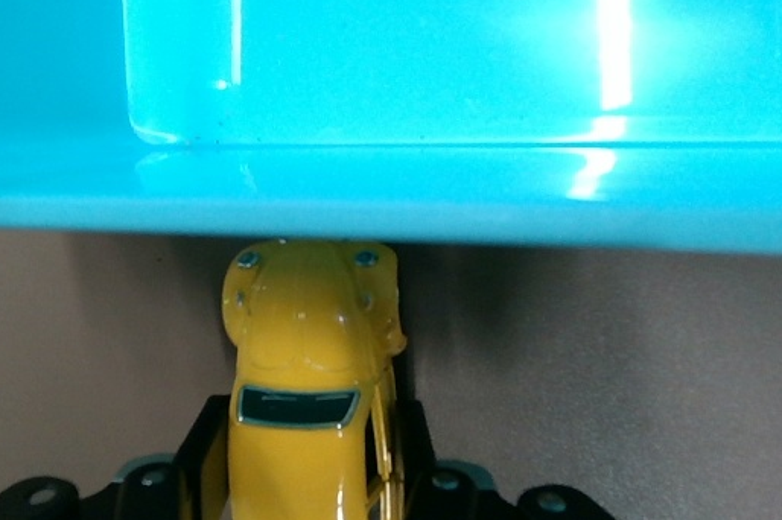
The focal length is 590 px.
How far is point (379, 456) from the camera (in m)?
0.140
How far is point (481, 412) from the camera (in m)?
0.163
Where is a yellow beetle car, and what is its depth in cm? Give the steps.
Location: (312, 443)
Endpoints: (228, 414), (396, 414)
Apparent size = 396 − 228 = 168 px
True size ≈ 4.1 cm
Depth = focal length × true size / apparent size = 590 × 4.1 / 168 = 14.4 cm
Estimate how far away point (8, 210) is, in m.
0.092
